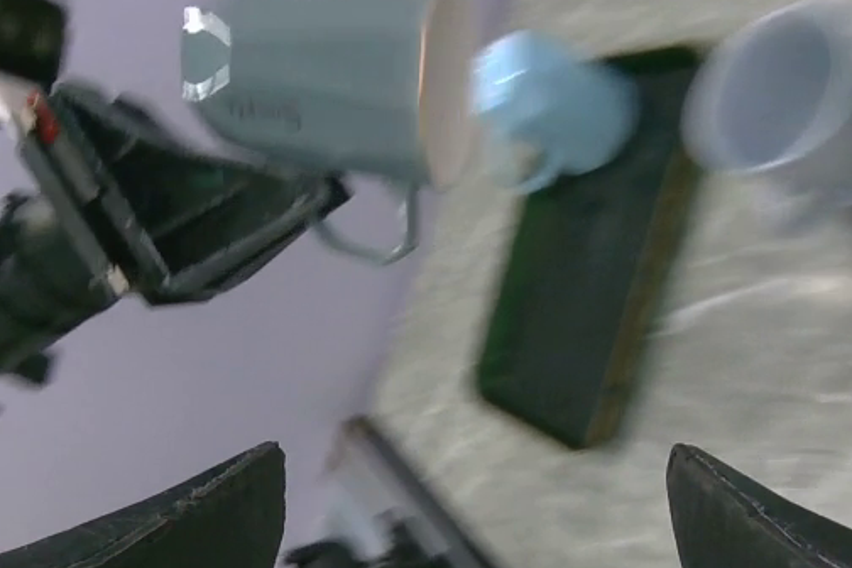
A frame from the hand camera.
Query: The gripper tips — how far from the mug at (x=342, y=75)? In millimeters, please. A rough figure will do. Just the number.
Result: 171
